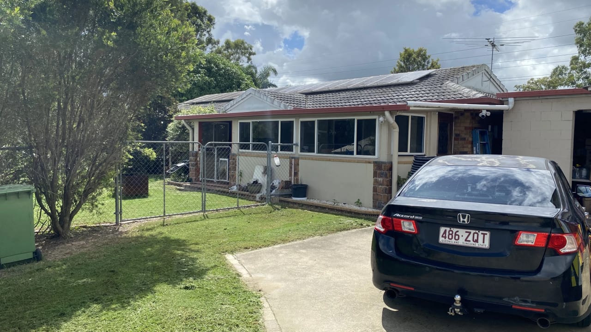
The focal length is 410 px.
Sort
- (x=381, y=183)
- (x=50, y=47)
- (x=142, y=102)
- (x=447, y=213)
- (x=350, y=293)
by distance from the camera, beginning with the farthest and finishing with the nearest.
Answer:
(x=381, y=183) > (x=142, y=102) > (x=50, y=47) > (x=350, y=293) > (x=447, y=213)

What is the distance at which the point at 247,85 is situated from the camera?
102ft

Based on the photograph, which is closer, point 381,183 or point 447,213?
point 447,213

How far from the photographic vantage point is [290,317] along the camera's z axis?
3.91 m

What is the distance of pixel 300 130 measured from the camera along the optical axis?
1188 cm

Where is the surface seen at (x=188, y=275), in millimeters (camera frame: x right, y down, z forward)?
(-1302, 1342, 5039)

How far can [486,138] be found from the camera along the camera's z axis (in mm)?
11617

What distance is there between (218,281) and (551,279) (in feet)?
11.0

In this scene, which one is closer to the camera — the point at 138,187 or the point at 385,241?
the point at 385,241

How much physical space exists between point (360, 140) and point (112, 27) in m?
6.06

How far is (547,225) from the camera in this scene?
3076mm

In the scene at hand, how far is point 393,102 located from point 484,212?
25.6 ft

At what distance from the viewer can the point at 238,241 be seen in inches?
266

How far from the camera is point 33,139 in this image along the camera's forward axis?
643 cm

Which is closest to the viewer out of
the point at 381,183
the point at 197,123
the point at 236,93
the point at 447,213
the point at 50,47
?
the point at 447,213

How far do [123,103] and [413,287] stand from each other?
5.80m

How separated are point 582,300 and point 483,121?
9460mm

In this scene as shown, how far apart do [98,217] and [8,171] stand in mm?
2835

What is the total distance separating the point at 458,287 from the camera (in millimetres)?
3270

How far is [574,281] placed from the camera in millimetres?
3012

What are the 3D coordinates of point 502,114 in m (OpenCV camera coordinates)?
(5.88, -1.46, 11.73)

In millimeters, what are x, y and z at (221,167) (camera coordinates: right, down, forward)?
(-2675, 42, 15023)
